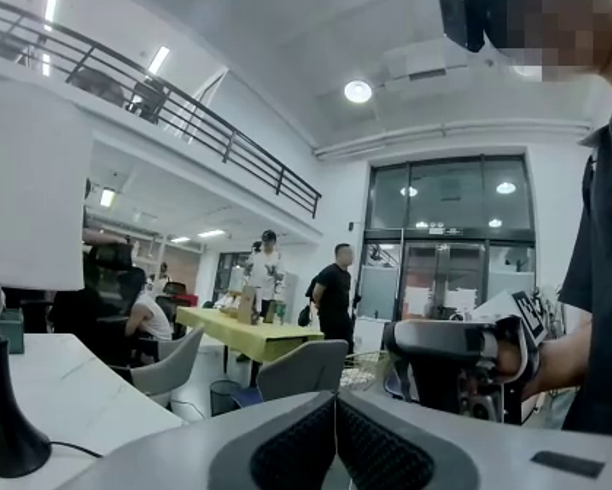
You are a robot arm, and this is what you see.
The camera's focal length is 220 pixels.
<question>Camera-to-pixel (422, 455) range? Give it in metres. Leave out the unit.</question>
<answer>0.043</answer>
<question>Camera-to-pixel (365, 416) range? Give it in metres. Leave out the unit.</question>
<answer>0.071</answer>
<question>Camera-to-pixel (262, 446) range? Give it in metres. Leave out the unit.</question>
<answer>0.053</answer>
<question>Camera-to-pixel (241, 473) range? Give it in metres. Leave out the unit.</question>
<answer>0.041</answer>
<question>Camera-to-pixel (377, 413) range? Give it in metres. Leave out the unit.</question>
<answer>0.071</answer>
<question>Camera-to-pixel (341, 410) range? Give it in metres. Leave out the unit.</question>
<answer>0.084</answer>
